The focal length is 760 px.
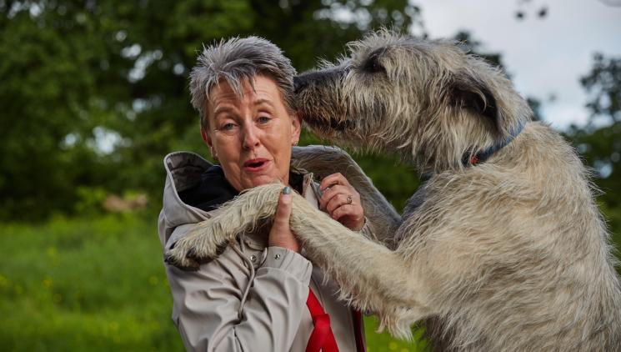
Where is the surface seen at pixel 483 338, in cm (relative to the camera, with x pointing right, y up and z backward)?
(70, -65, -306)

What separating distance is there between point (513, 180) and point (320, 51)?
725cm

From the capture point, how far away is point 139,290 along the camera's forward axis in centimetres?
1043

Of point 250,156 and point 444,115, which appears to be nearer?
point 250,156

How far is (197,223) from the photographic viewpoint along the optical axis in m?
2.86

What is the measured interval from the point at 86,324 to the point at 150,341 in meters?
1.61

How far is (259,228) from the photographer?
3023mm

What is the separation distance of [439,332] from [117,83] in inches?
735

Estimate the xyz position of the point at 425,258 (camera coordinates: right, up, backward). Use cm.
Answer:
(45, -32, -297)

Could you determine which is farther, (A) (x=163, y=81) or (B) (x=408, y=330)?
(A) (x=163, y=81)

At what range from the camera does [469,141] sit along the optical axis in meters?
3.22

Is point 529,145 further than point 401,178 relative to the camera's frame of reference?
No

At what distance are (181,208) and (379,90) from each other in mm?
1224

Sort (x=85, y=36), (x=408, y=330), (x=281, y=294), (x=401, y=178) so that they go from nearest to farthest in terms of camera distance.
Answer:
(x=281, y=294), (x=408, y=330), (x=401, y=178), (x=85, y=36)

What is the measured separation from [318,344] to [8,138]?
16452 mm

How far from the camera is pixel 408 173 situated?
10.2 meters

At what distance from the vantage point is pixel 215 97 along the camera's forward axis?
277cm

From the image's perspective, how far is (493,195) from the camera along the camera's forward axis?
3018 millimetres

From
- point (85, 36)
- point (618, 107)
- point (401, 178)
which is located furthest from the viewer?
point (85, 36)

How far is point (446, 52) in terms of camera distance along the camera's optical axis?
3.49m

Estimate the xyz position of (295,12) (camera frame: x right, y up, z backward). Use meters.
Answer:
(-0.34, 3.65, -17.00)

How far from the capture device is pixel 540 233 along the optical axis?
119 inches

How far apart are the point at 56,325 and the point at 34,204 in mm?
15197
